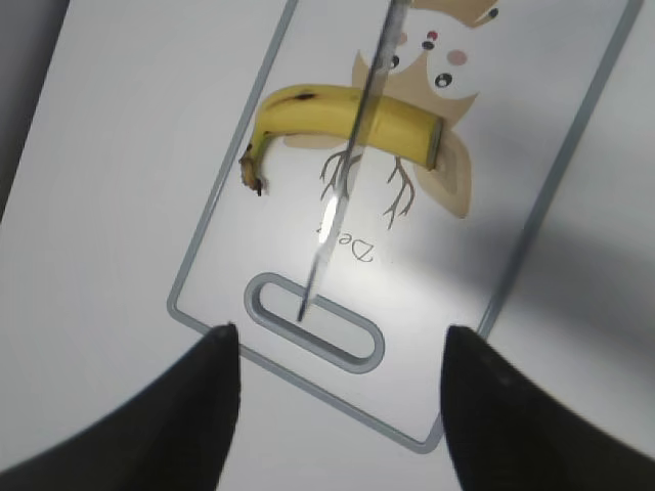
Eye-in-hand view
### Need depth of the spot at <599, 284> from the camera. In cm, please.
approx. 32.4 centimetres

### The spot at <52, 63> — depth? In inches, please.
approx. 16.7 inches

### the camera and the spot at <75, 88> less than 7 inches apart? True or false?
false

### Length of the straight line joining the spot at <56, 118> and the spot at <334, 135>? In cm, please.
approx. 24.9 centimetres

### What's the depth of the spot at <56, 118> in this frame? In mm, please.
approx. 425 millimetres

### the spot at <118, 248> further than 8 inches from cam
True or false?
true

